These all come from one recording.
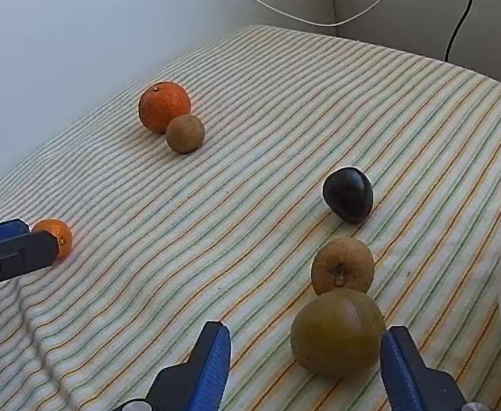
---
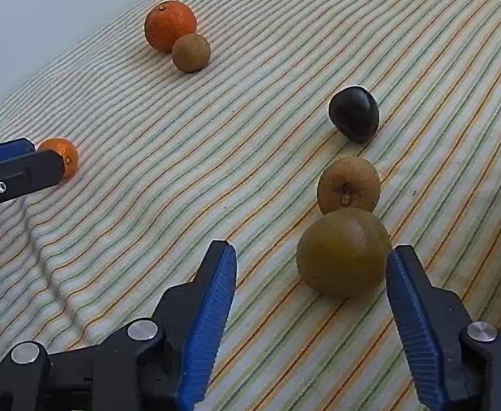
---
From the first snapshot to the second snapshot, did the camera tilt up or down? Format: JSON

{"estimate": "down"}

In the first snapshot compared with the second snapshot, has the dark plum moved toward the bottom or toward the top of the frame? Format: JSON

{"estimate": "toward the bottom"}

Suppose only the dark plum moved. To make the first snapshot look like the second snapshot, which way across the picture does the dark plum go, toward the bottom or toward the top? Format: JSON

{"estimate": "toward the top"}

